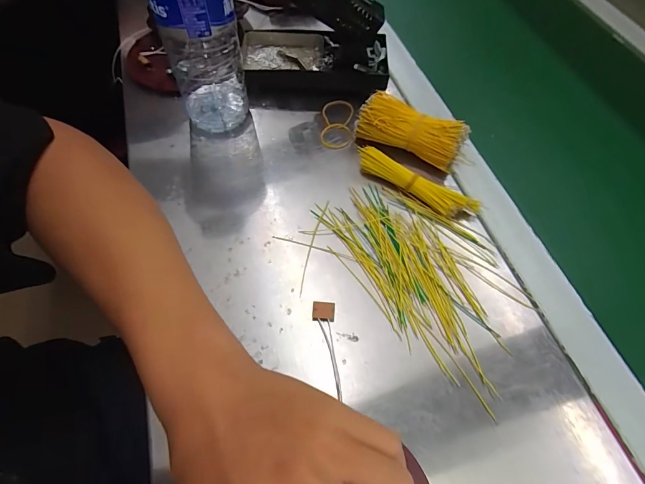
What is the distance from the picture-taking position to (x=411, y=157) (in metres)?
0.36

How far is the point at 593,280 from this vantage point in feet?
2.05

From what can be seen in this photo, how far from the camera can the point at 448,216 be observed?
31.6cm

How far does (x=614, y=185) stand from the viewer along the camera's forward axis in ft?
1.88

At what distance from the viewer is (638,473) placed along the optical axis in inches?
9.00

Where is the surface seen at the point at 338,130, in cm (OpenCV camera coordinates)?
(1.7, -11.7, 37.4)

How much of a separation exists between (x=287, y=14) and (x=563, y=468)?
0.55 meters

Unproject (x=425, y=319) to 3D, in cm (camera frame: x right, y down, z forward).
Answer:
(7.9, 6.0, 27.2)

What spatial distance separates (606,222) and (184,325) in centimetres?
67.9

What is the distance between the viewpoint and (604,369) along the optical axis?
258mm

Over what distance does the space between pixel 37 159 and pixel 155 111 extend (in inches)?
6.90

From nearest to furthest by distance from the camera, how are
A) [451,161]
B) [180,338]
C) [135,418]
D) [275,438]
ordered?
[275,438]
[180,338]
[451,161]
[135,418]

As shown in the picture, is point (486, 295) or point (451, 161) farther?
point (451, 161)

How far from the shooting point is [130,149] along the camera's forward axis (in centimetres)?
41.1

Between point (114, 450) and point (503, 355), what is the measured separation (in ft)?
1.20

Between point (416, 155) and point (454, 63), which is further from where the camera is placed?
point (454, 63)

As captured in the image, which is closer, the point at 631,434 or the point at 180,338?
the point at 180,338

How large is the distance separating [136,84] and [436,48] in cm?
132.5

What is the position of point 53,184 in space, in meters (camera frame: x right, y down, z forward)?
(-0.186, -0.039, 0.245)

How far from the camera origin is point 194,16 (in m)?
0.27

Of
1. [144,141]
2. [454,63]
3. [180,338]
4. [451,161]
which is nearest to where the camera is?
[180,338]

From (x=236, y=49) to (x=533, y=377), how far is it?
1.164 ft

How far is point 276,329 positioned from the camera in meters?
0.27
